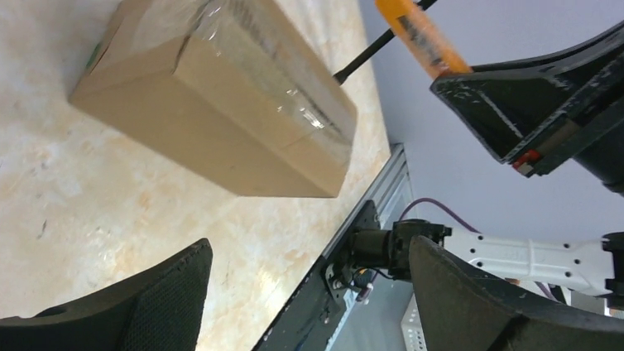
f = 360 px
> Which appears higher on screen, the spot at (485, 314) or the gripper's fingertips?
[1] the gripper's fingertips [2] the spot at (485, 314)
[1]
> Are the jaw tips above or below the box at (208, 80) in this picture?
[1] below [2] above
[1]
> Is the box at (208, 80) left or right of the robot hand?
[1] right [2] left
[2]
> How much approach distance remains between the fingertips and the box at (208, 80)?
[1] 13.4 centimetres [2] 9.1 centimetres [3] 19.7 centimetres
[2]
